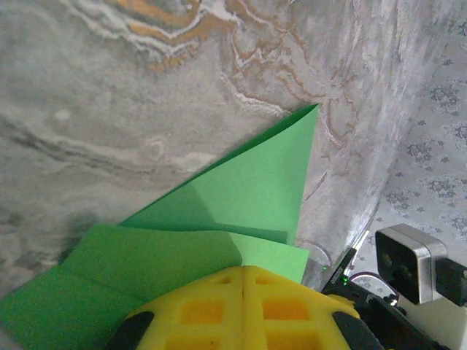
For the tool tip to get to the paper located at (248, 183), move it 0.002 metres right, 0.034 metres up and 0.005 metres forward.
